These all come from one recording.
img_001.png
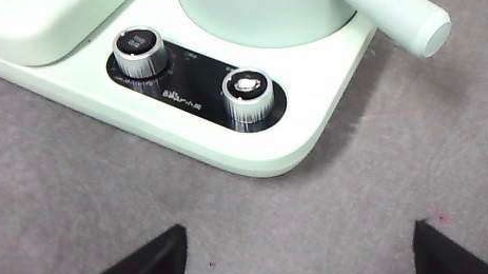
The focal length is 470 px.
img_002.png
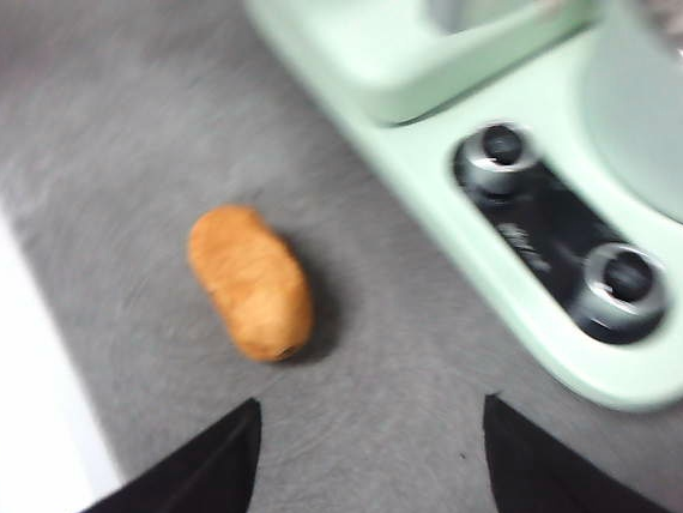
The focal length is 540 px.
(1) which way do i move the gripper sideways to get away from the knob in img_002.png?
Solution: left
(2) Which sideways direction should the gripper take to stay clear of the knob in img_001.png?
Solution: right
